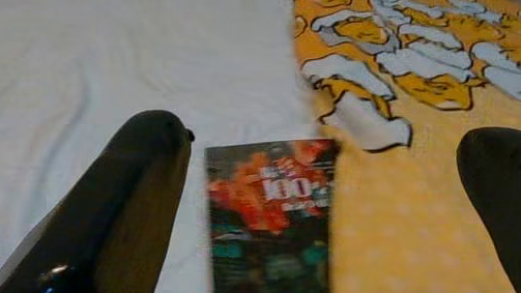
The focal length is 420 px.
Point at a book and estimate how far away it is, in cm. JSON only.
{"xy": [268, 187], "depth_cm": 38.8}
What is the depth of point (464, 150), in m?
0.103
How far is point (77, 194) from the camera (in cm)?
6.6
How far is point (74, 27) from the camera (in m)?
0.615
